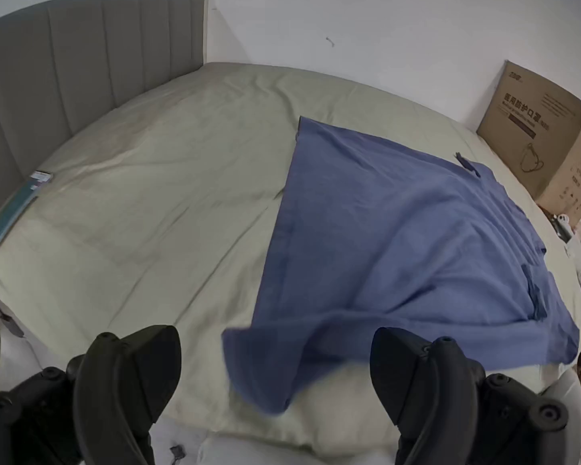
depth order pixel <126, 224> vs pixel <463, 126> - farther: pixel <463, 126>
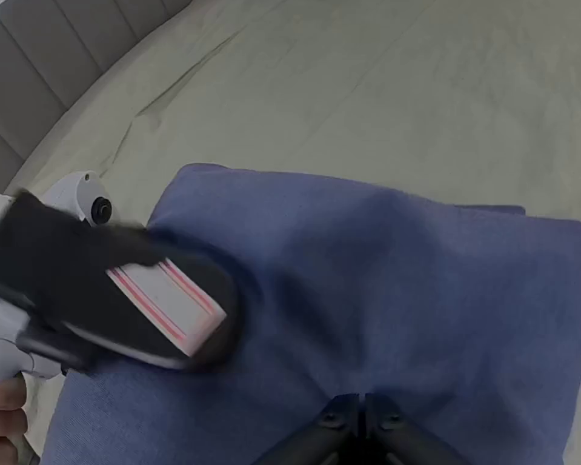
depth order pixel <86, 185> vs pixel <166, 119> - farther: pixel <166, 119>
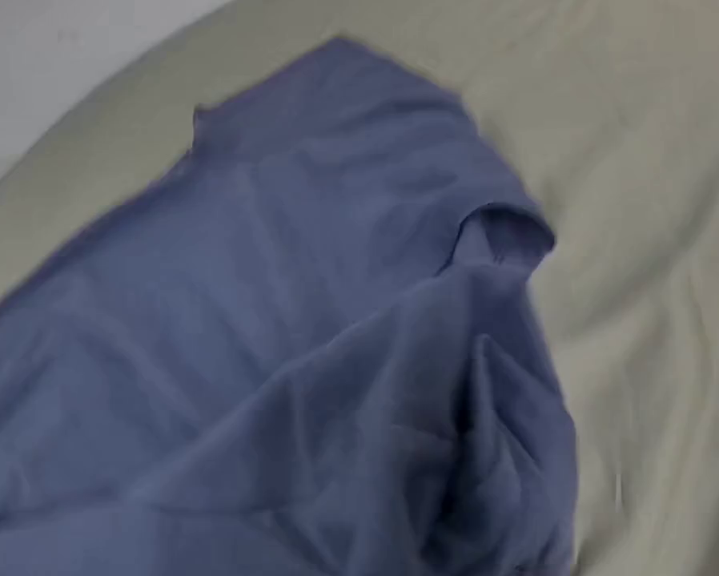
depth order pixel <497, 198> vs pixel <74, 214> - farther: pixel <74, 214>
